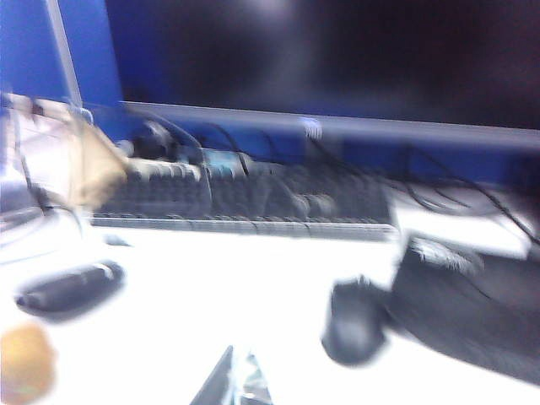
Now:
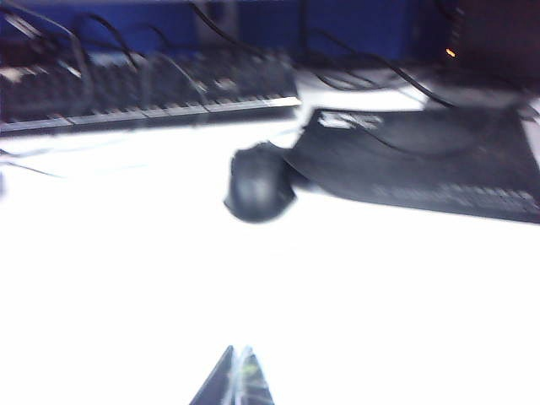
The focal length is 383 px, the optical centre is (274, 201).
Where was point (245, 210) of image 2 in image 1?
[340, 353]
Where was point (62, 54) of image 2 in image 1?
[184, 150]
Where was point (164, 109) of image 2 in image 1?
[270, 221]
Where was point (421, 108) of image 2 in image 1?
[523, 252]
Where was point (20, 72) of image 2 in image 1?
[151, 169]
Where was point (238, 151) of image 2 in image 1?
[337, 285]
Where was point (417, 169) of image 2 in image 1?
[518, 328]
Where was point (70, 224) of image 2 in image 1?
[182, 335]
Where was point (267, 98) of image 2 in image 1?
[363, 221]
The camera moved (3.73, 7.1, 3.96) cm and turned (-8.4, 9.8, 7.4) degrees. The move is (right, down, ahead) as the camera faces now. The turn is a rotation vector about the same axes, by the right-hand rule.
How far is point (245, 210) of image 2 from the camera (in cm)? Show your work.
Match in image 1: (340, 353)
Lens distortion: small
Without the rotation = (340, 353) rotated by (8.4, -9.8, -7.4) degrees = (287, 284)
Parallax in y = 284 − 210 = 74 px
Pixels from centre = 284 − 201 = 83 px
Depth = (focal length × move down − pixels from centre × move ahead) / parallax = (383 × 7.1 − 83 × 3.96) / 74 = (2719.3 − 328.68) / 74 = 2390.62 / 74 = 32.3 cm
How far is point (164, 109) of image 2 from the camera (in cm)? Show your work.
Match in image 1: (270, 221)
Lens distortion: small
Without the rotation = (270, 221) rotated by (8.4, -9.8, -7.4) degrees = (203, 169)
Parallax in y = 169 − 109 = 60 px
Pixels from centre = 169 − 201 = -32 px
Depth = (focal length × move down − pixels from centre × move ahead) / parallax = (383 × 7.1 − (-32) × 3.96) / 60 = (2719.3 − (-126.72)) / 60 = 2846.02 / 60 = 47.4 cm
